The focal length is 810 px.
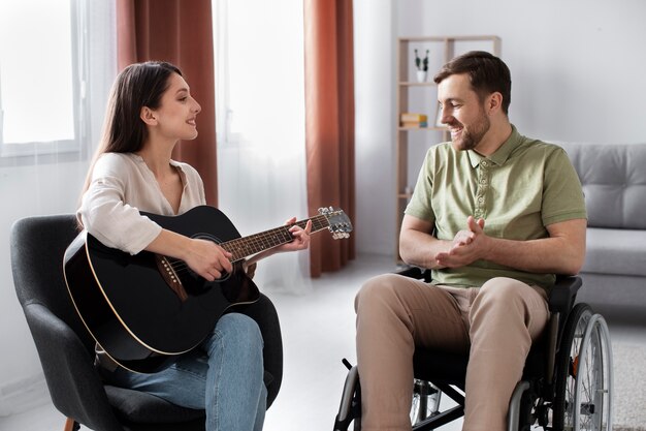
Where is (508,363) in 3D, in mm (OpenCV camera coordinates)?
(382, 305, 1672)

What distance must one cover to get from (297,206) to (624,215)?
1750mm

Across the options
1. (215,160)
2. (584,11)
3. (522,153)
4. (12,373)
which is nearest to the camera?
(522,153)

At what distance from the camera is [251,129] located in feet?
13.9

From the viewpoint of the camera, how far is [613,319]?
12.7ft

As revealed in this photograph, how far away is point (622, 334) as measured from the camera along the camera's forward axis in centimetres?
362

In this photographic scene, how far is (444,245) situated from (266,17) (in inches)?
102

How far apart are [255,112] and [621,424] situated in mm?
2450

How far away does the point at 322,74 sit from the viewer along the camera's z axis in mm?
4770

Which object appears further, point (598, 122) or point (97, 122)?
point (598, 122)

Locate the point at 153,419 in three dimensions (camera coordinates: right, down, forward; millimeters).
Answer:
(-327, 392, 1562)

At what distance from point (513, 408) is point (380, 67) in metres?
4.15

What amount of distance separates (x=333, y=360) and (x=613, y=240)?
150 centimetres

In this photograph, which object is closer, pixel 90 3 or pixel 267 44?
pixel 90 3

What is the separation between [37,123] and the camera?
2.71m

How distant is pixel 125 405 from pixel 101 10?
1.78 meters

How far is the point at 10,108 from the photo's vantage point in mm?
2623

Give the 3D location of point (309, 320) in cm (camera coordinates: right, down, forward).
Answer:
(-7, 50, 382)

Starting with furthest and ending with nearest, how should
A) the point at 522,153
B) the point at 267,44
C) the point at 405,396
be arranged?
the point at 267,44, the point at 522,153, the point at 405,396

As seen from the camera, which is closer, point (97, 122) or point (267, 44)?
point (97, 122)

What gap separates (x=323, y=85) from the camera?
188 inches

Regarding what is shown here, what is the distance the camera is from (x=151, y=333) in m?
1.60

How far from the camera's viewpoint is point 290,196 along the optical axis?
4.57 metres
